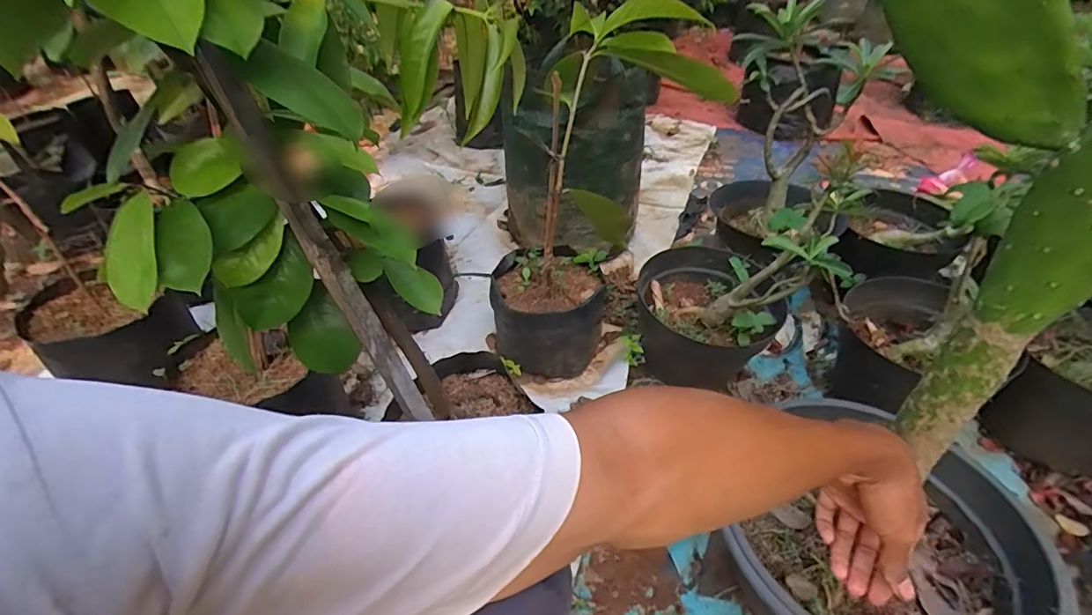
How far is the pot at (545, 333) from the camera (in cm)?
88.1
